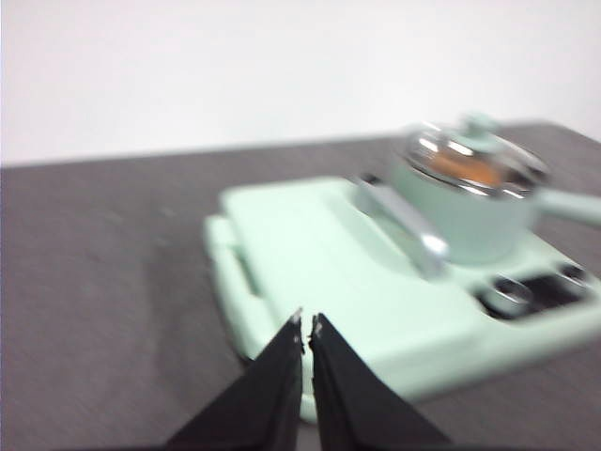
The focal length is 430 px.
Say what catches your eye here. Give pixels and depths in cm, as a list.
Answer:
- steamer (470,211): 40.5 cm
- lid (474,155): 43.1 cm

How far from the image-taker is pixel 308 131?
839mm

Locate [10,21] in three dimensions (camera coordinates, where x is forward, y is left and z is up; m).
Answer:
(0.565, 0.396, 0.273)

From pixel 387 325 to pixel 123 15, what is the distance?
0.579 metres

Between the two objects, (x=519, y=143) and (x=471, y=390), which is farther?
(x=519, y=143)

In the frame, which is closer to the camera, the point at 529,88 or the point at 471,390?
the point at 471,390

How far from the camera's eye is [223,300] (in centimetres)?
39.5

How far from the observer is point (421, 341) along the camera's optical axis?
307 millimetres

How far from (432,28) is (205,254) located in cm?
63.3

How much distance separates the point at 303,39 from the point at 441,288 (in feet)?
1.800

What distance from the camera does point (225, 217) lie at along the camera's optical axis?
0.439m

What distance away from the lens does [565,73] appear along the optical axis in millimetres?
1042

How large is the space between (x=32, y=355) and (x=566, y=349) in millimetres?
506

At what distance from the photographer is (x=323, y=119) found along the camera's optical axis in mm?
839

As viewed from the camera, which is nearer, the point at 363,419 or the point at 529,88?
the point at 363,419

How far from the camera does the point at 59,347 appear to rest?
1.267 ft

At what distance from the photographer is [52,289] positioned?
44.6 centimetres

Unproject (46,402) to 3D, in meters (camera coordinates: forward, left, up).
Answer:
(0.340, 0.208, -0.141)
